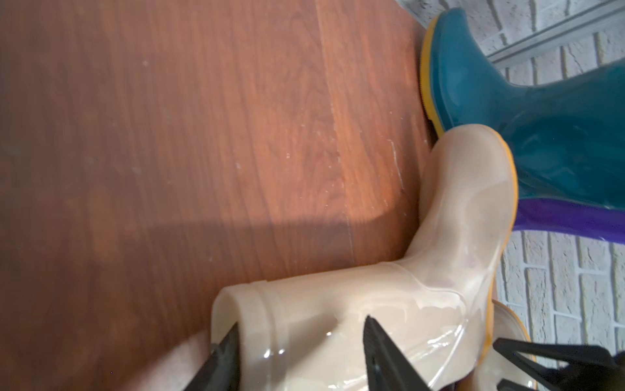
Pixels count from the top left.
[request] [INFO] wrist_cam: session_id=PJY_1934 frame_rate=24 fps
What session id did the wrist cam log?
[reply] PJY_1934
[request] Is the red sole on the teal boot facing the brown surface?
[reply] The teal boot's sole is yellow, not red.
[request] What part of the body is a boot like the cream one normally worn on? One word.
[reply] Foot
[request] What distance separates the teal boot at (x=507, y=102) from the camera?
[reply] Around 25.3 cm.
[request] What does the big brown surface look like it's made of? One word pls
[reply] Wood
